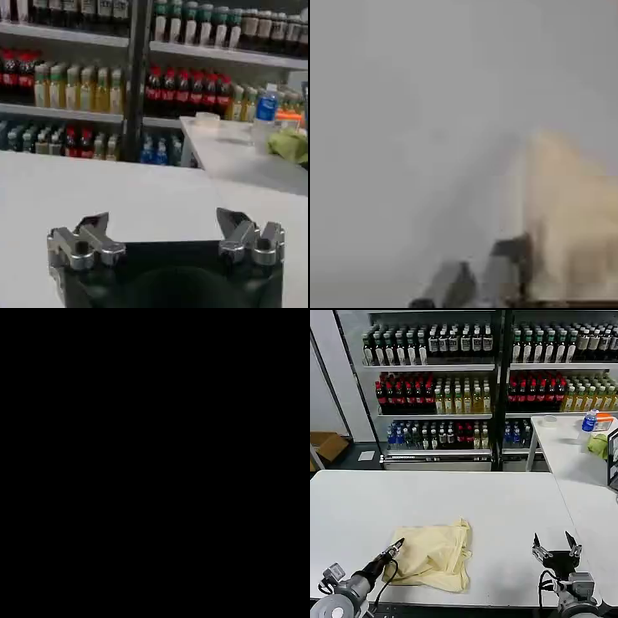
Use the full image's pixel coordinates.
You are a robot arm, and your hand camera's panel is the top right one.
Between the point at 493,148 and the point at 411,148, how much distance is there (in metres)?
0.05

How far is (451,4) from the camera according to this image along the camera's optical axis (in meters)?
0.32

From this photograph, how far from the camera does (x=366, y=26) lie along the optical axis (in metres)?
0.26

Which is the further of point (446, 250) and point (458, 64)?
point (458, 64)

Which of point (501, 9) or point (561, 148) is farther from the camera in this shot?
point (501, 9)

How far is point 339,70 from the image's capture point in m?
0.23

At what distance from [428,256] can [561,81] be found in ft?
0.62

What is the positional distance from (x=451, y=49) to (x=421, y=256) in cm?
12.8

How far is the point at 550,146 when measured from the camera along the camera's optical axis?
289mm

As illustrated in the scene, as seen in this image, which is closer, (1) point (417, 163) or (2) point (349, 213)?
(2) point (349, 213)

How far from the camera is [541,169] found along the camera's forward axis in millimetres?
273

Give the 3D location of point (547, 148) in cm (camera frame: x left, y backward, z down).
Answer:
(-4.3, -28.5, -0.3)

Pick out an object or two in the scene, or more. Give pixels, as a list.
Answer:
- cream fabric (578, 219)

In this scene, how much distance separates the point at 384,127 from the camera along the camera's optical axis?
8.86 inches

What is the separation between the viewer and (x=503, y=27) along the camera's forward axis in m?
0.34

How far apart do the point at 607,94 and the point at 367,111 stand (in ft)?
0.72

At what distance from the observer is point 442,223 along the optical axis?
21.6cm

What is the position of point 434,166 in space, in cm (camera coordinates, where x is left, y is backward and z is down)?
(1.1, -23.0, 0.5)
